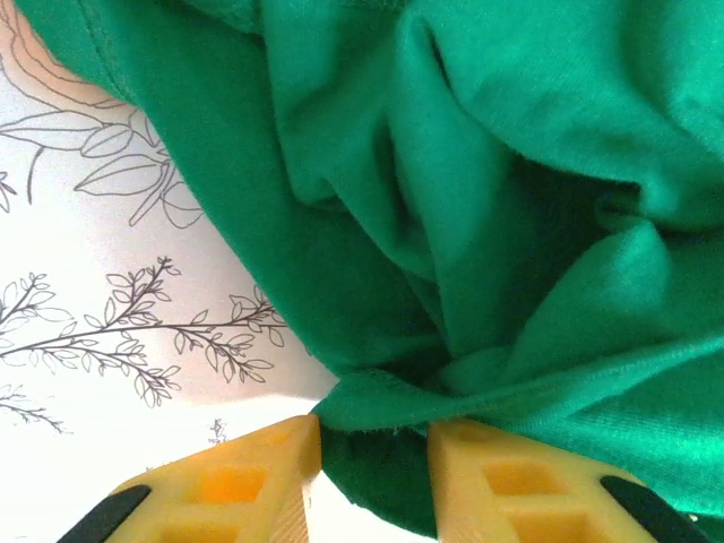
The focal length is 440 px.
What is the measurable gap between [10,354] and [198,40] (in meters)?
0.079

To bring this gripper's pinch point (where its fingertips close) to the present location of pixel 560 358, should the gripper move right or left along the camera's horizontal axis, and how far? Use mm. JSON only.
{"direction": "right", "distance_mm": 30}

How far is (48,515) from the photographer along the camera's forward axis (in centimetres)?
10.3

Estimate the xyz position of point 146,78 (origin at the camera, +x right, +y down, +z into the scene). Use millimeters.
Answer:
(-42, -37, 84)

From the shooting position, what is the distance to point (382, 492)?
9.3 centimetres

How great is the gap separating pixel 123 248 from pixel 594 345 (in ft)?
0.309

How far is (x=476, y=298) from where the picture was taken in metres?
0.087

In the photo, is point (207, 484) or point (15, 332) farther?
point (15, 332)

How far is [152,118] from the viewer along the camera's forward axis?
0.085m

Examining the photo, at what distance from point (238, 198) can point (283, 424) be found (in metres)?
0.046

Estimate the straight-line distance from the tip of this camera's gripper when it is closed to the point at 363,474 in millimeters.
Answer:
9

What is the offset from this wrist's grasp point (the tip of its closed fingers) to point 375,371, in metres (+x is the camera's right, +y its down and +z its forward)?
(0.000, -0.012, 0.005)

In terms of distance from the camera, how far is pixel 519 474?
71 mm

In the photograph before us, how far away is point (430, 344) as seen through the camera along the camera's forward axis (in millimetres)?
100

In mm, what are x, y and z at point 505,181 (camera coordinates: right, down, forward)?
(27, -17, 84)

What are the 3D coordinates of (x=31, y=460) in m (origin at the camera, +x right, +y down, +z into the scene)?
(-0.077, 0.043, 0.100)

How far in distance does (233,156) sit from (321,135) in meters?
0.019

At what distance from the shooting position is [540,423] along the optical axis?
76mm

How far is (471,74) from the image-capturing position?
2.89 inches

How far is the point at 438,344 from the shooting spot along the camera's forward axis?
0.100m

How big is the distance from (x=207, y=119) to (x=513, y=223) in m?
0.065

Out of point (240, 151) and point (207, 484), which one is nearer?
point (207, 484)

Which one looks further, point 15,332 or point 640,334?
point 15,332

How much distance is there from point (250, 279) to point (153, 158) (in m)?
0.033
